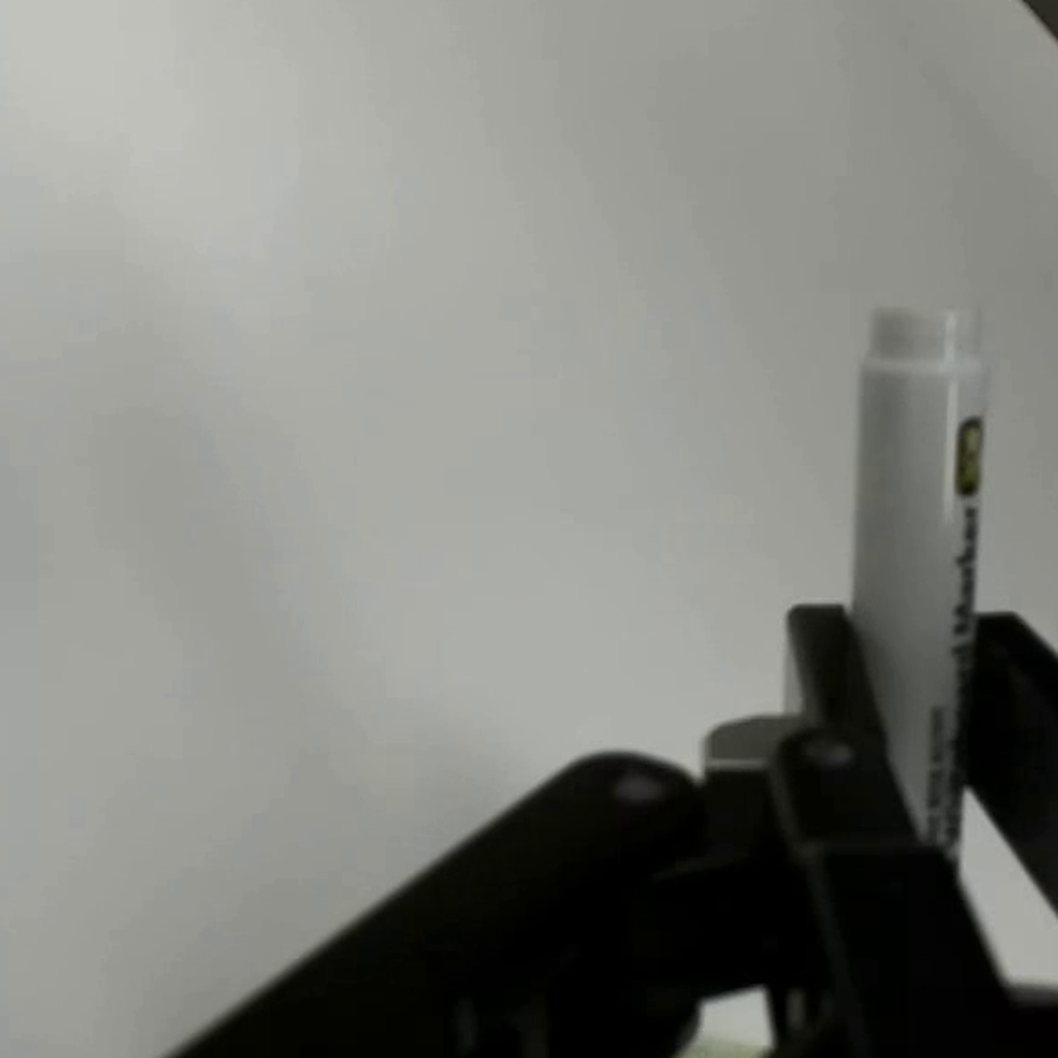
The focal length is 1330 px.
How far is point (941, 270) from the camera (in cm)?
37.0
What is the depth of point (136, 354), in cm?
30.4
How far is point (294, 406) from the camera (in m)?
0.31
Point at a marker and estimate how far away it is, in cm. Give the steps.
Pixel: (913, 468)
Edge pixels: (854, 576), (973, 582)
Apparent size = sqrt((973 - 854)^2 + (582 - 576)^2) = 119 px
Actual size: about 1.5 cm
Depth = focal length * actual size / apparent size = 1330 * 1.5 / 119 = 16.8 cm
